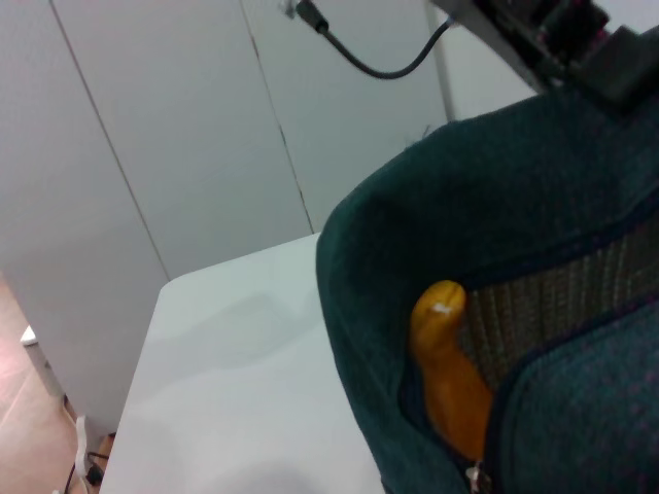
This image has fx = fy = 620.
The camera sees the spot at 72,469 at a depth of 68.1 in.
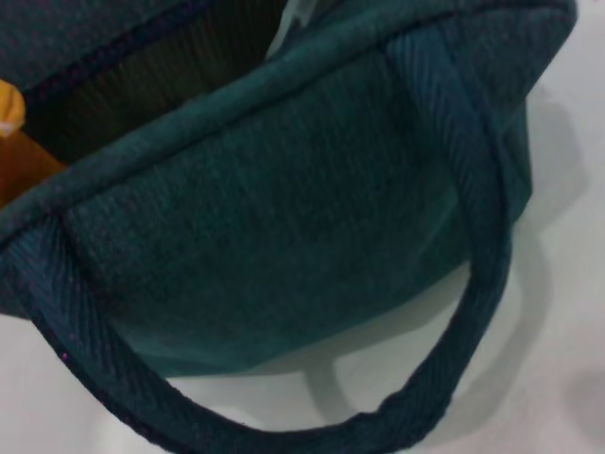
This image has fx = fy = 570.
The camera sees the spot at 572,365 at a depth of 8.9 in.
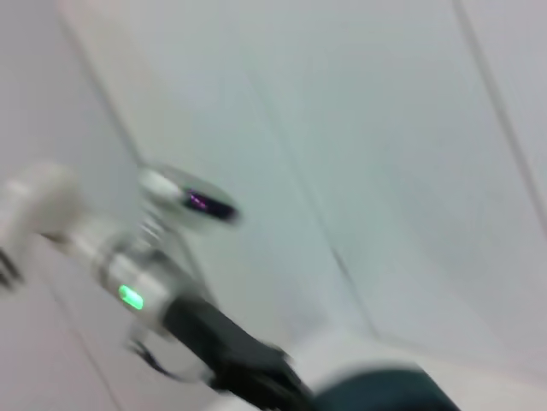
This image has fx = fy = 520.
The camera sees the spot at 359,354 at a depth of 33.2 in.
